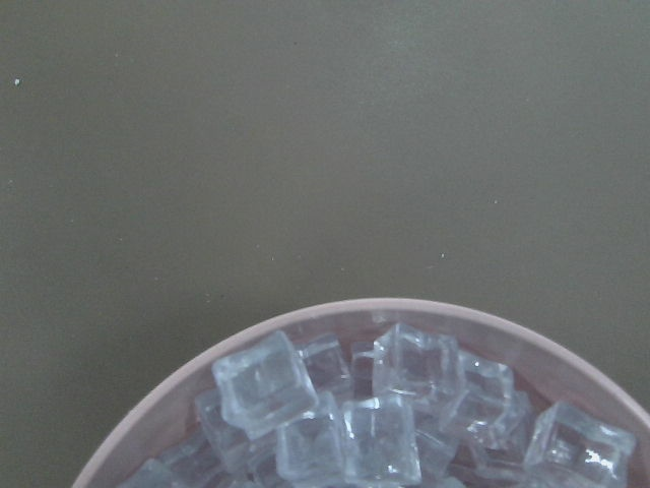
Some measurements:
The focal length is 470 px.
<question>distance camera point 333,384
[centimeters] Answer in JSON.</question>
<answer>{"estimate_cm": 17.2}</answer>
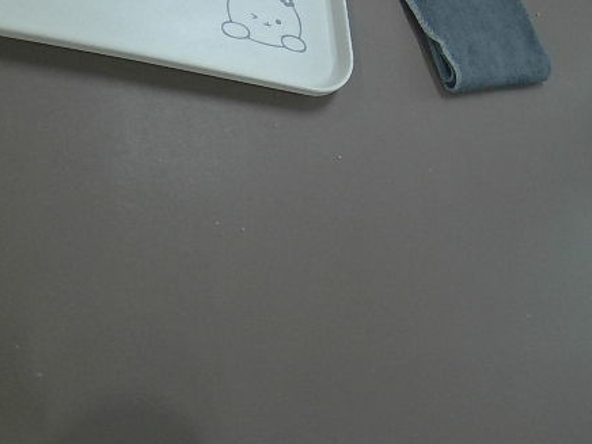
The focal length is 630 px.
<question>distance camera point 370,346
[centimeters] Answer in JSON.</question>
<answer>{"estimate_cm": 36.7}</answer>
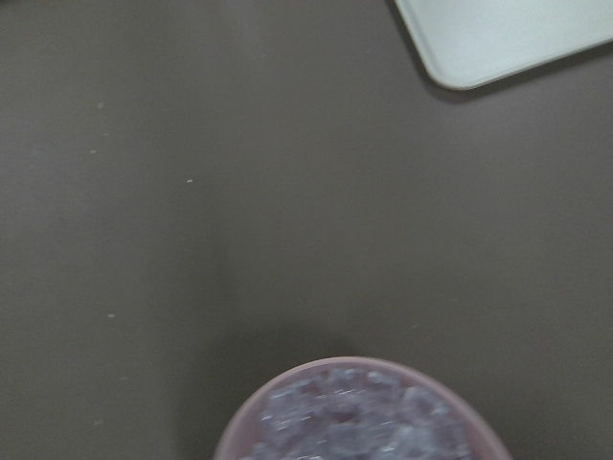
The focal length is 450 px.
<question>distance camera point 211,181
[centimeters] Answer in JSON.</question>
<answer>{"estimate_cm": 44.1}</answer>
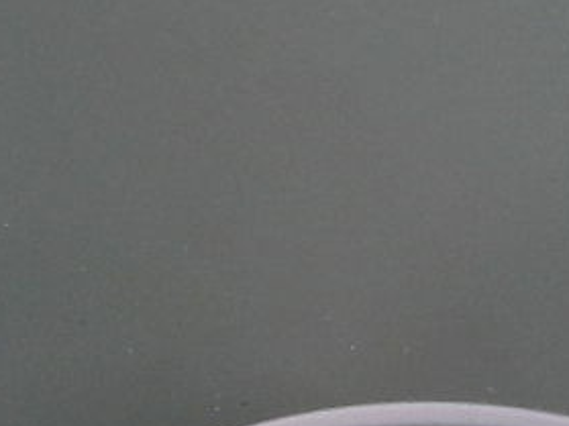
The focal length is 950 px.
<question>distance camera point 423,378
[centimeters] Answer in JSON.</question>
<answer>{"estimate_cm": 23.8}</answer>
